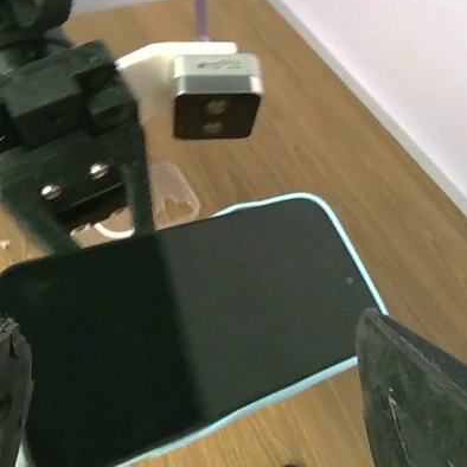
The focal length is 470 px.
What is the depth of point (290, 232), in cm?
20.3
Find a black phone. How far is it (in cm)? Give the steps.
Position in the image: (164, 336)
Edges: (168, 229), (218, 427)
Apparent size = sqrt((218 - 168)^2 + (427 - 229)^2) = 204 px
Physical size: about 7.4 cm
Depth = focal length * physical size / apparent size = 470 * 7.4 / 204 = 17.0 cm
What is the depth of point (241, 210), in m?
0.205
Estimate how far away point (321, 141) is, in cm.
55.5
